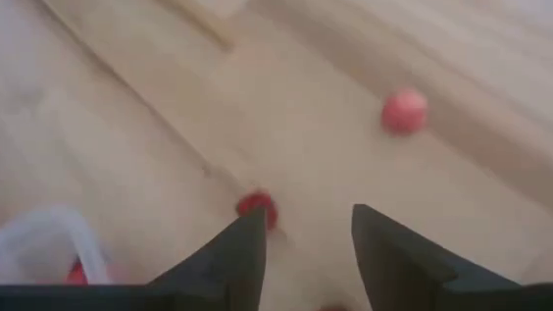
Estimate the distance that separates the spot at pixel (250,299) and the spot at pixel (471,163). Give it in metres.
0.178 meters

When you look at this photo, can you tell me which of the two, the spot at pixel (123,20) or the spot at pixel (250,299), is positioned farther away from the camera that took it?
I'd go with the spot at pixel (123,20).

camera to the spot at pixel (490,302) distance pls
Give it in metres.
It's roughly 0.046 meters from the lens.

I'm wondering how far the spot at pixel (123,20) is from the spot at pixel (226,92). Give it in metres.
Looks like 0.132 meters.

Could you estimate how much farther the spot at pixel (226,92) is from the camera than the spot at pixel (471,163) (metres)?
It's 0.048 meters farther away.

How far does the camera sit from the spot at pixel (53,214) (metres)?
Looks like 0.230 meters.

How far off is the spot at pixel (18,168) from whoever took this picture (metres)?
I'd say 0.249 meters.

